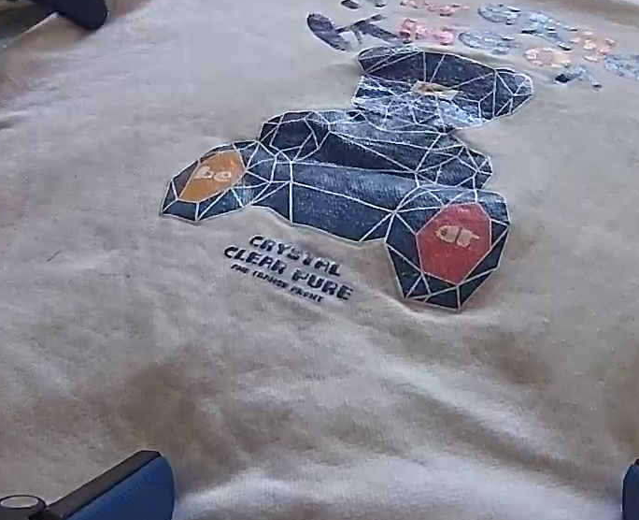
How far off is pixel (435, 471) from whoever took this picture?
It's 5.6 inches away.
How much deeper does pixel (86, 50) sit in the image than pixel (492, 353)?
by 5.3 inches
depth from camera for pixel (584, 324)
Maybe 6.5 inches.
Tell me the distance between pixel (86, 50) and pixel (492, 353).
9.2 inches
